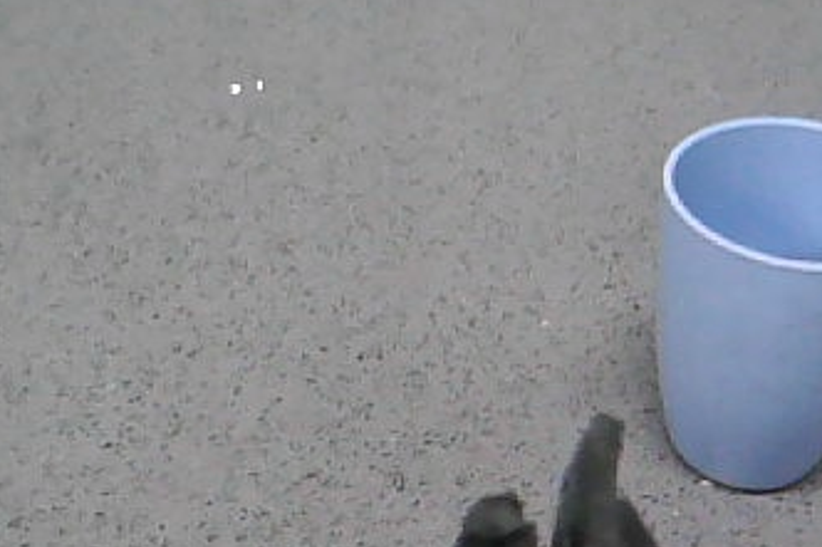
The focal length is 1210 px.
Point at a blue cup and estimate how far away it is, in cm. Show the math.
Location: (798, 221)
Endpoints: (787, 486), (804, 120)
Size in pixels = sqrt((804 - 787)^2 + (486 - 120)^2) = 366 px
True size: about 11.8 cm
Distance from the camera = focal length * true size / size in pixels = 1210 * 11.8 / 366 = 39.0 cm
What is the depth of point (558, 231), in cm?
50.9
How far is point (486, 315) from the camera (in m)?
0.464
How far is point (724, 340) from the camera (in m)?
0.352
